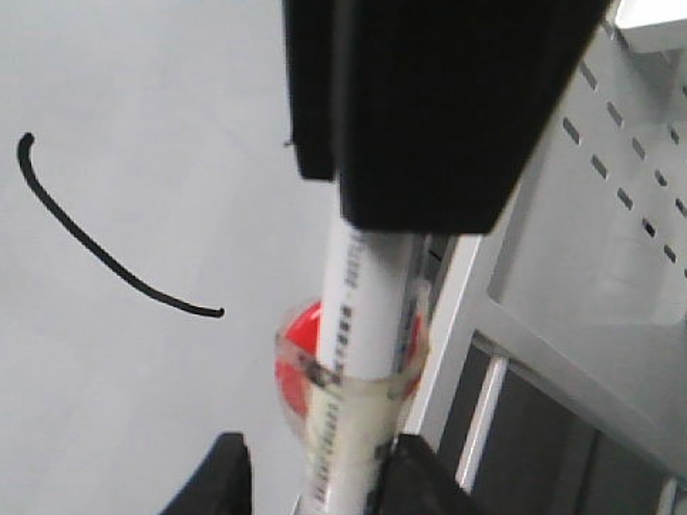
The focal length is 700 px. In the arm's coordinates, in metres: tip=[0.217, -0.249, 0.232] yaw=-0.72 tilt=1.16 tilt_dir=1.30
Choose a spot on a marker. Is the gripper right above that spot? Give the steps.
Marker: pixel (353, 342)
Spot straight below the gripper: (319, 485)
Gap right in the picture: about 0.021 m
Gap up in the picture: about 0.013 m
Picture right, in the arm's axes = (cos(yaw), sin(yaw)) = (cos(-0.72), sin(-0.72)) = (0.752, -0.659)
Picture up, in the arm's axes = (-sin(yaw), cos(yaw)) = (0.659, 0.752)
Move = gap right * picture right + gap up * picture up = 0.021 * (0.752, -0.659) + 0.013 * (0.659, 0.752) = (0.024, -0.004) m
Goal = tip + move = (0.217, -0.249) + (0.024, -0.004) = (0.241, -0.253) m
Distance to move = sqrt(0.024^2 + (-0.004)^2) = 0.024 m
Lined up (within 0.02 m)? 0.024 >= 0.02, so no
